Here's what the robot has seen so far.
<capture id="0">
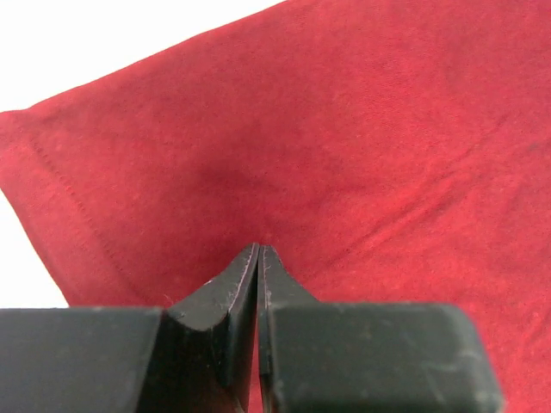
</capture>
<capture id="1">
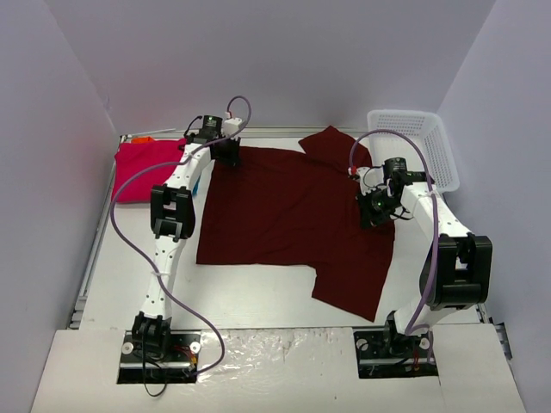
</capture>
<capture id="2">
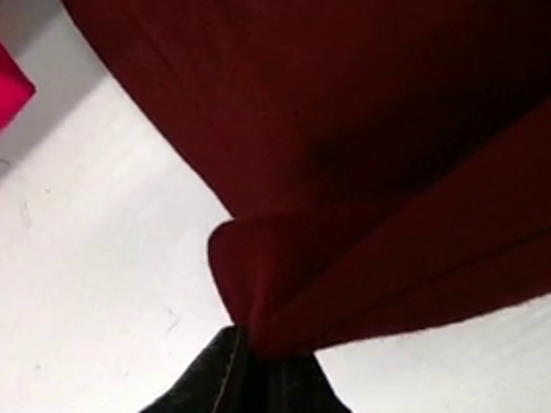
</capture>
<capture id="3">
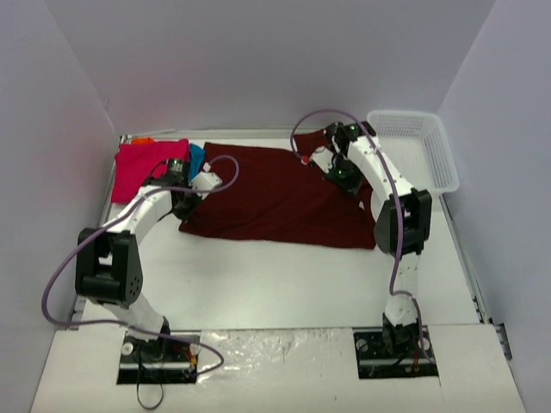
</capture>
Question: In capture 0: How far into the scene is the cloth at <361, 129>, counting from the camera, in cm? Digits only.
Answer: 16.2

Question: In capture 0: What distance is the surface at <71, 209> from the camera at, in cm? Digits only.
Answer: 14.6

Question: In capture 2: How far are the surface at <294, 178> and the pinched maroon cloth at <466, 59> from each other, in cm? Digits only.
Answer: 5.1

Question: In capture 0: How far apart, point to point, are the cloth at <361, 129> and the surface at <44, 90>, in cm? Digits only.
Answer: 14.0

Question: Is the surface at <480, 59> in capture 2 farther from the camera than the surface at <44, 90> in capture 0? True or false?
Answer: true

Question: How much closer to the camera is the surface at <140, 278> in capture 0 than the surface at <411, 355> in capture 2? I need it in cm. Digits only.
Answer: 7.0

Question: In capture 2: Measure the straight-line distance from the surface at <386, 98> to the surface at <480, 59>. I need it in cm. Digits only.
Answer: 2.3

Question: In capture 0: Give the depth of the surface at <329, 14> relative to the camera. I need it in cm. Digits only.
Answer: 15.3

